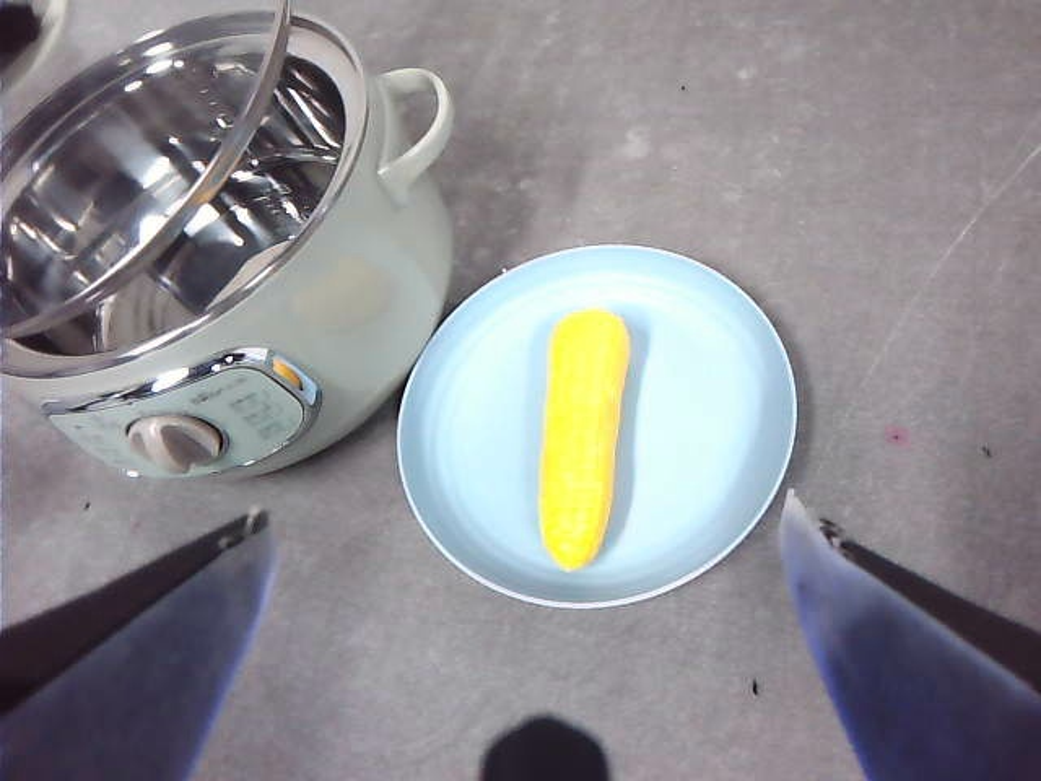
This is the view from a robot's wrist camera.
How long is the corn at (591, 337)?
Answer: about 13.1cm
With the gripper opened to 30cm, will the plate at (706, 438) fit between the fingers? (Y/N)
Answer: Y
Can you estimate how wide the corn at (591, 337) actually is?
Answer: about 3.4cm
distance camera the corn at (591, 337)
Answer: about 36.8cm
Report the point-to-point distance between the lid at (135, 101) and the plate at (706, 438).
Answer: about 37.5cm
